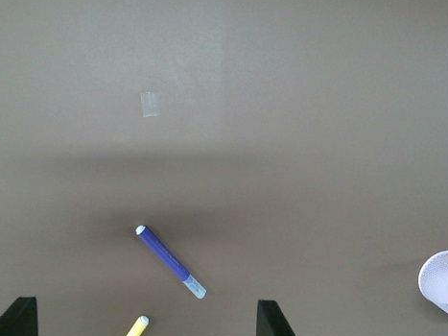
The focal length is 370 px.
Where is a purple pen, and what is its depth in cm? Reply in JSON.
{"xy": [142, 230], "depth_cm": 49.7}
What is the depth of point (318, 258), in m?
0.518
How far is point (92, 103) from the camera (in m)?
0.475
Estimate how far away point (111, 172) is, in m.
0.492
